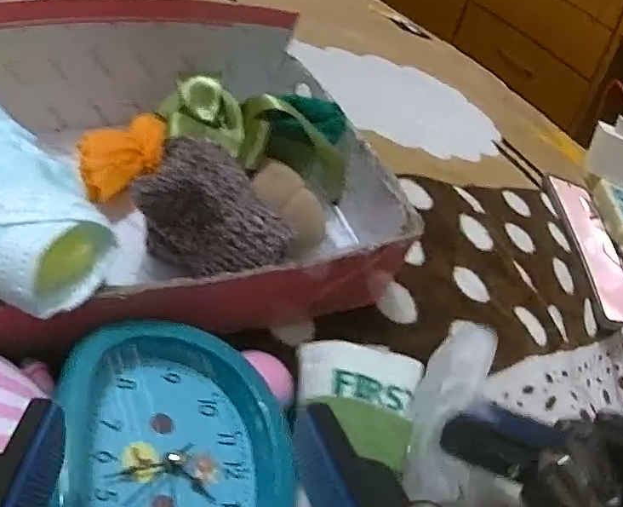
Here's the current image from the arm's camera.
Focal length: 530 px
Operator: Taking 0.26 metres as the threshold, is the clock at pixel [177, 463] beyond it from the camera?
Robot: Nope
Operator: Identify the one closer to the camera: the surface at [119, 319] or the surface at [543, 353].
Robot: The surface at [119, 319] is nearer the lens.
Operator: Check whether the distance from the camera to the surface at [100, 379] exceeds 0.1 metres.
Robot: Yep
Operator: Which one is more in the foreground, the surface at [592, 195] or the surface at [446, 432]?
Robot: It's the surface at [446, 432].
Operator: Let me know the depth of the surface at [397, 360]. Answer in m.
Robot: Approximately 0.211 metres.
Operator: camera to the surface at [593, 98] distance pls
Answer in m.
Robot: The depth is 1.229 metres.
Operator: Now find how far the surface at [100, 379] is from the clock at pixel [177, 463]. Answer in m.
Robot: Straight line: 0.040 metres.
